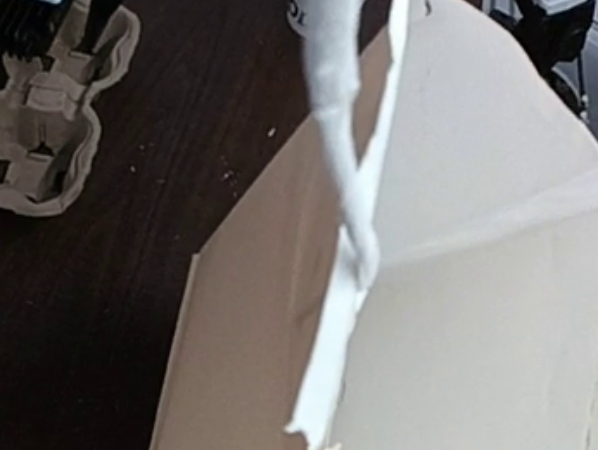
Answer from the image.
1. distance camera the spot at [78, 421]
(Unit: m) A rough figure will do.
Approximately 0.35 m.
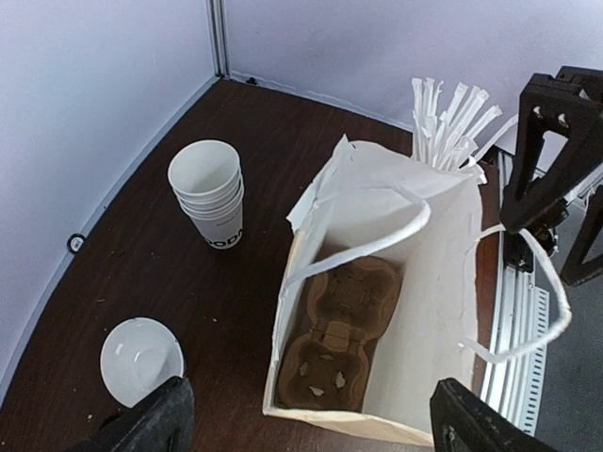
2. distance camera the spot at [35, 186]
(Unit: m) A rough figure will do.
Approximately 0.36 m.
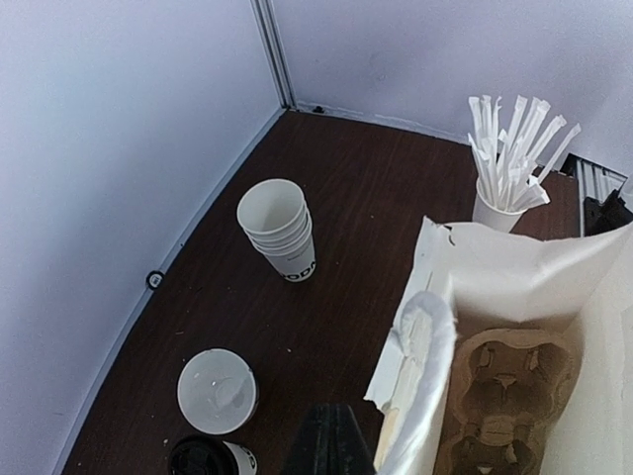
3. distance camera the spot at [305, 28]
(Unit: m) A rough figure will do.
Approximately 0.62 m.
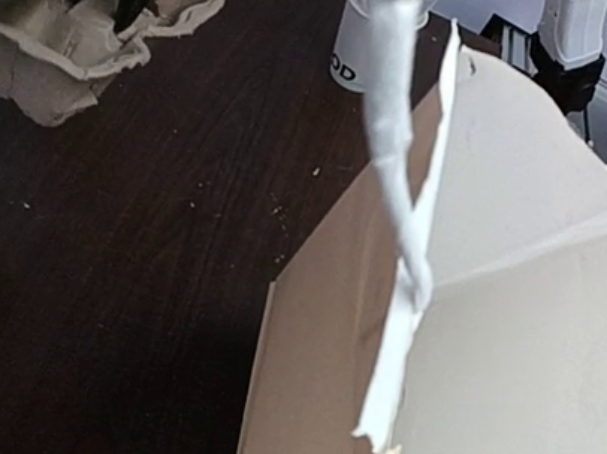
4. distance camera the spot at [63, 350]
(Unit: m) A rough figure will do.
Approximately 0.35 m.
